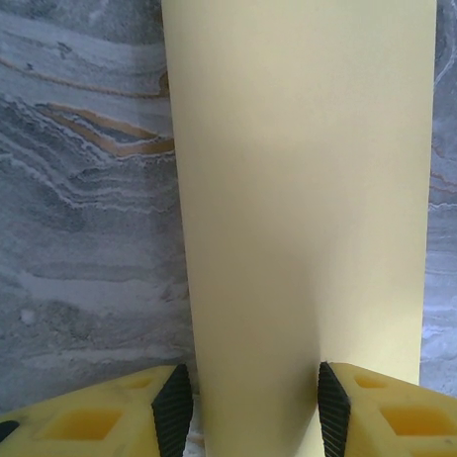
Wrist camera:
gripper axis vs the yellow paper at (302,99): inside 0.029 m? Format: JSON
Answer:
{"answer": false}
